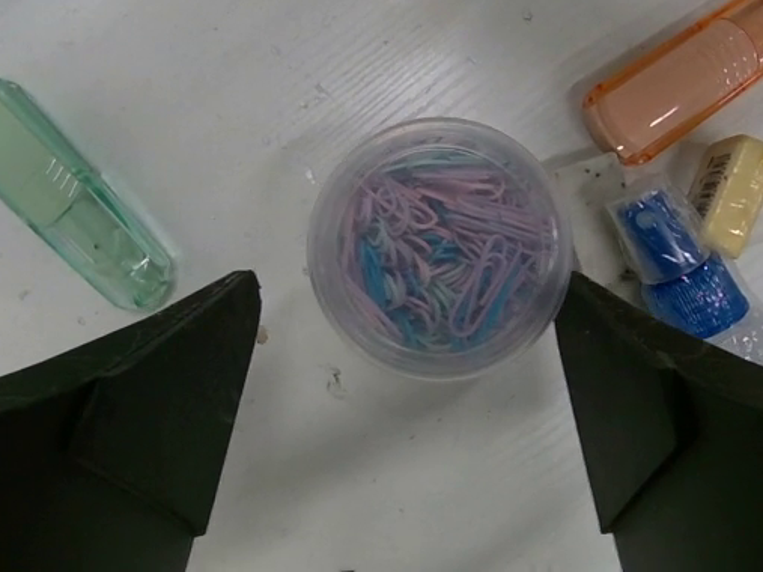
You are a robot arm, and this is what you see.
Looking at this image, is the little yellow block near (736, 193) too wide for a gripper whose fingers open to 9 mm? -> Yes.
Is the green highlighter near (60, 214) to the right of the orange highlighter near (720, 59) or to the left of it, in the image? -> left
Locate the little yellow block near (736, 193) first; is the green highlighter near (60, 214) on its left or right side in the image? -> left
